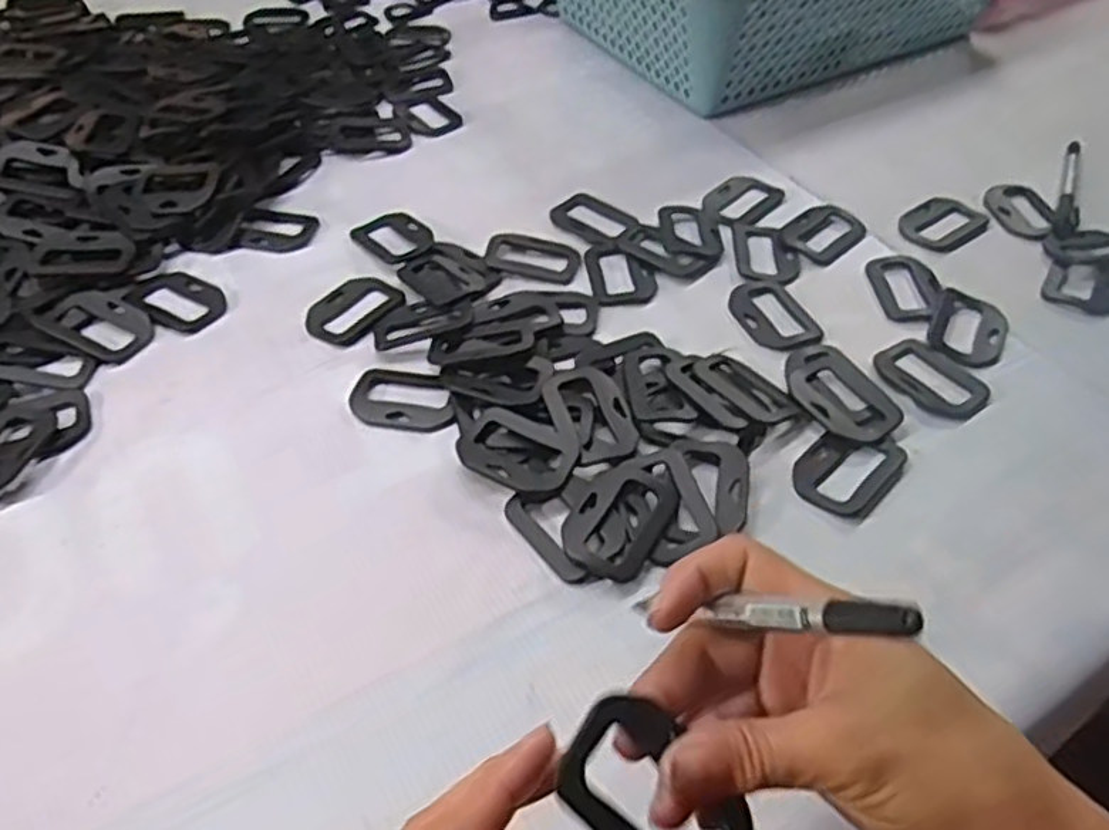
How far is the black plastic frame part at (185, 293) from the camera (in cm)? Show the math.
Endpoints: (135, 284), (220, 318)
Real size ≈ 5.8 cm
Size in pixels = √((220 − 135)² + (318 − 284)²) = 92 px
Focal length ≈ 880 px
Depth = focal length × real size ÷ size in pixels = 880 × 5.8 ÷ 92 = 55.5 cm
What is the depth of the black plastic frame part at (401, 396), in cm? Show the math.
Endpoints: (348, 399), (455, 412)
Real size ≈ 6.1 cm
Size in pixels = √((455 − 348)² + (412 − 399)²) = 108 px
Depth = focal length × real size ÷ size in pixels = 880 × 6.1 ÷ 108 = 49.7 cm
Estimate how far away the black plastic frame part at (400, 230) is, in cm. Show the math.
Endpoints: (350, 233), (435, 241)
Real size ≈ 5.9 cm
Size in pixels = √((435 − 350)² + (241 − 233)²) = 85 px
Depth = focal length × real size ÷ size in pixels = 880 × 5.9 ÷ 85 = 61.1 cm
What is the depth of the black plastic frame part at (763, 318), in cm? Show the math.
Endpoints: (742, 283), (802, 347)
Real size ≈ 5.5 cm
Size in pixels = √((802 − 742)² + (347 − 283)²) = 88 px
Depth = focal length × real size ÷ size in pixels = 880 × 5.5 ÷ 88 = 55.0 cm
